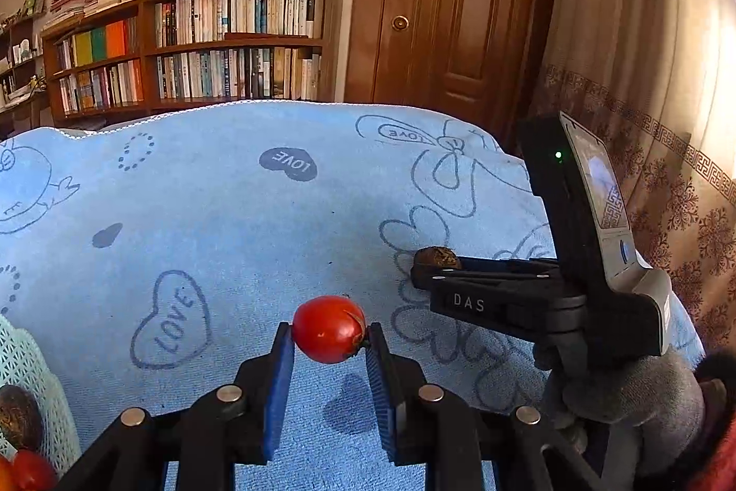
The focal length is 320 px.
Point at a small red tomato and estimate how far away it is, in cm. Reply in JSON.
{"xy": [328, 327], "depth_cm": 11.3}
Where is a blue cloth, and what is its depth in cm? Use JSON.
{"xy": [226, 224], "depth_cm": 27.4}
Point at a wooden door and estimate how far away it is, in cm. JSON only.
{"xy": [441, 14], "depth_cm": 100.9}
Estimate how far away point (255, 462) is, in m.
0.06
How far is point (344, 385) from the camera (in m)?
0.18
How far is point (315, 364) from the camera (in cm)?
18.8
